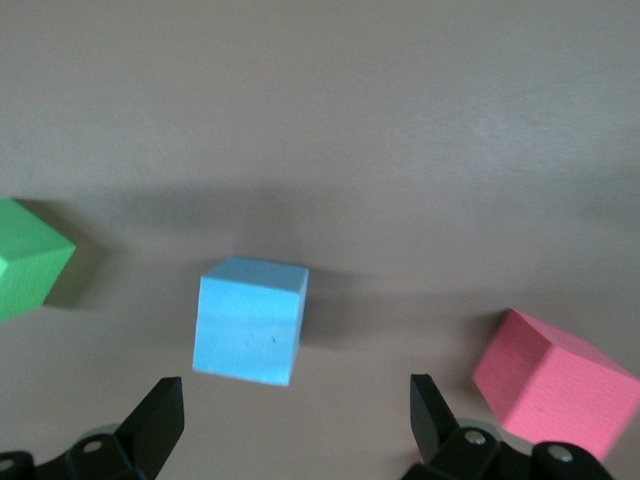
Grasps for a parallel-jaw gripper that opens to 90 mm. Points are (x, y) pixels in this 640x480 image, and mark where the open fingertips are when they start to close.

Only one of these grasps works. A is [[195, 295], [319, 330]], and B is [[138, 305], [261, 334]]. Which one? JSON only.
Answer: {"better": "A", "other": "finger_hits_object"}

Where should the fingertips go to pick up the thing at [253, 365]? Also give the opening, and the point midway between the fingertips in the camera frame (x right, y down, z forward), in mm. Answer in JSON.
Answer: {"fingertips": [[196, 306], [316, 322]], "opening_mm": 81, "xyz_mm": [-44, 48, 255]}

